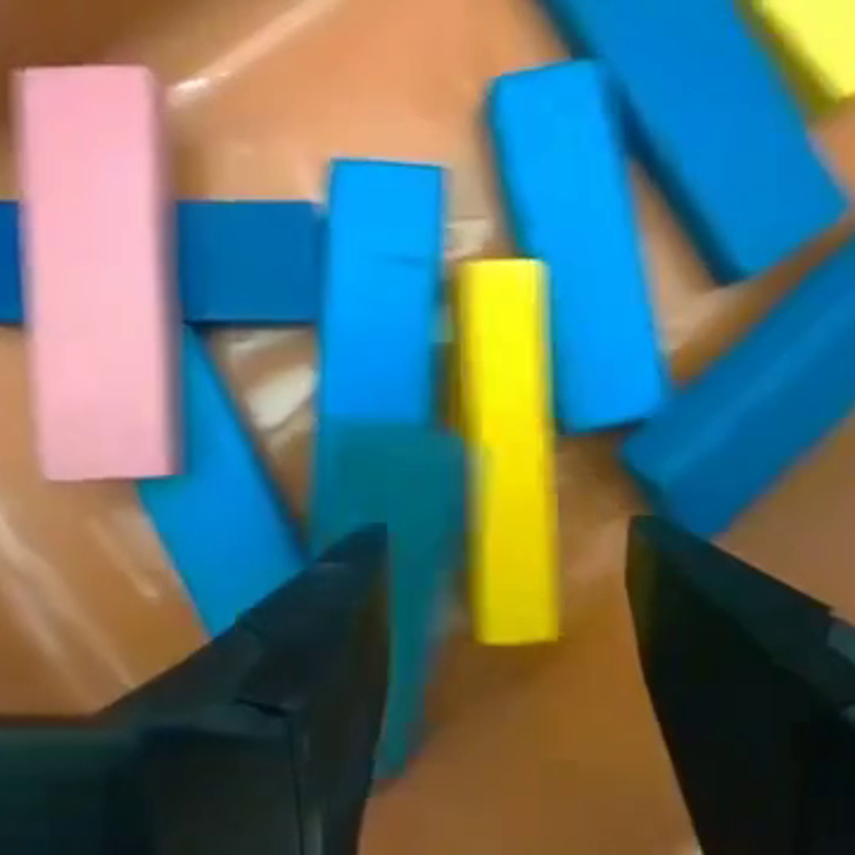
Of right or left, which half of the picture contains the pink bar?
left
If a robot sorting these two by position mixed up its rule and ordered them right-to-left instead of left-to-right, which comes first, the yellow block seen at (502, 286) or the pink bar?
the yellow block
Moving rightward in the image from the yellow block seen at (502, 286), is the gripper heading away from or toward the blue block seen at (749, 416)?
toward
